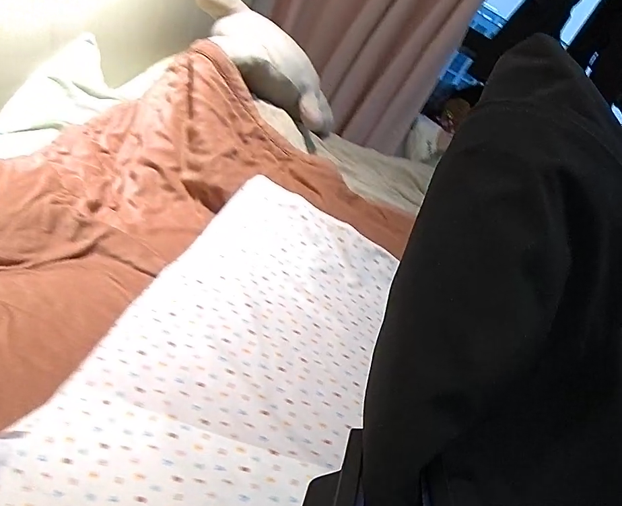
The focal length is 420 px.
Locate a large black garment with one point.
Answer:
(528, 299)

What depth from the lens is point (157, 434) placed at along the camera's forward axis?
36.5cm

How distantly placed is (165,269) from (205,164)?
24.9 cm

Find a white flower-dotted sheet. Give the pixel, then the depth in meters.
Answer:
[191,393], 0.429 meters

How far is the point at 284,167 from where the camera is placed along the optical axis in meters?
0.837

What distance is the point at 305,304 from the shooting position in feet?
2.147

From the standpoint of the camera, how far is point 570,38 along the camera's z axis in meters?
1.753

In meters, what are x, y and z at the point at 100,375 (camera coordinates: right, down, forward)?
(-0.233, 0.118, 0.392)

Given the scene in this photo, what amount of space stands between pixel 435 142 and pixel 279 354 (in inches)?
48.34

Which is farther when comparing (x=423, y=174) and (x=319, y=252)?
(x=423, y=174)

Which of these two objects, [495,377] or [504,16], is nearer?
[495,377]

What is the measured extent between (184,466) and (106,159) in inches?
22.21

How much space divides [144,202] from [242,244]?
19.9 cm

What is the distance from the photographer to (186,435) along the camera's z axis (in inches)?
14.84

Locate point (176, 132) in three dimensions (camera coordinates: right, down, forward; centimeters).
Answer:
(-26.3, -23.8, 74.5)

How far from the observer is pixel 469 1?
3.819ft

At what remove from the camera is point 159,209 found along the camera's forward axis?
2.299 ft

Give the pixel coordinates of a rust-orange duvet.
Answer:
(22,259)

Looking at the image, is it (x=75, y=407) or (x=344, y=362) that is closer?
(x=75, y=407)

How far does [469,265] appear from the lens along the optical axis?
0.106 m
